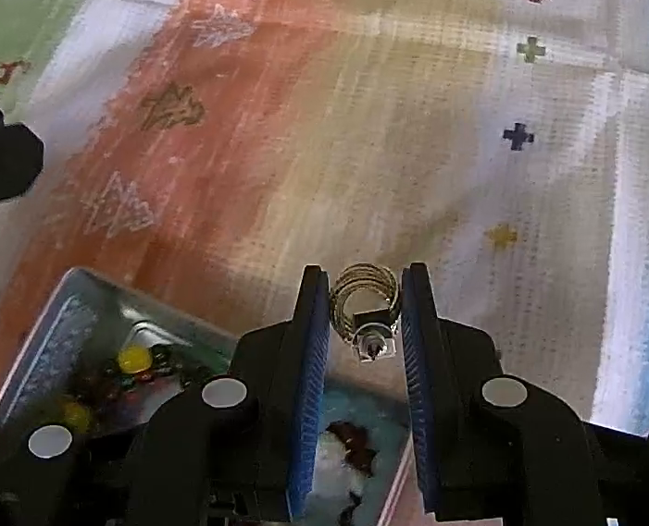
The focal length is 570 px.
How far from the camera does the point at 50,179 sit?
0.29 meters

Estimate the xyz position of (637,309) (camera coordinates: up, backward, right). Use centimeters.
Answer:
(-2.7, -23.3, 14.1)

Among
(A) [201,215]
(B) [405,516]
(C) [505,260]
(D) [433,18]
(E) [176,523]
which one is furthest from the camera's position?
(D) [433,18]

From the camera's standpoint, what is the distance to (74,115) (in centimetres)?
30.9

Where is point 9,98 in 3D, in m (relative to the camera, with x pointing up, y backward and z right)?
(0.097, -0.323, -0.210)

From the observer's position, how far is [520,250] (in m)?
0.25

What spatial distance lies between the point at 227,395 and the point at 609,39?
0.31 m

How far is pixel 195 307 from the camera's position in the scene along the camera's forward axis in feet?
0.87

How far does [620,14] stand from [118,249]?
0.32 metres

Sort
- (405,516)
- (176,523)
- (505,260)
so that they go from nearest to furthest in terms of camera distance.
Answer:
(176,523)
(405,516)
(505,260)

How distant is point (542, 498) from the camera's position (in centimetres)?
6.2

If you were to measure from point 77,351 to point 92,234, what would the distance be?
8.0cm

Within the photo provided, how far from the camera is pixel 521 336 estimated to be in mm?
237

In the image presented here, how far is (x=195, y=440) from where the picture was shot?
0.245ft

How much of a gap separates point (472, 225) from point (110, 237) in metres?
0.18

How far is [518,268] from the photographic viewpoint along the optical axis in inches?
9.83

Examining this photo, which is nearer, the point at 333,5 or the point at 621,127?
the point at 621,127

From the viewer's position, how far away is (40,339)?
0.20 m

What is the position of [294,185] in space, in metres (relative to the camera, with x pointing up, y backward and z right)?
(0.039, -0.283, -0.015)

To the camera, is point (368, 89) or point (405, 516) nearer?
point (405, 516)

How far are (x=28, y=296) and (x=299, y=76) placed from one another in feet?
0.63

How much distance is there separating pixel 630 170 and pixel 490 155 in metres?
0.07

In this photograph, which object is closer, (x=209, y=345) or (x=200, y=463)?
(x=200, y=463)
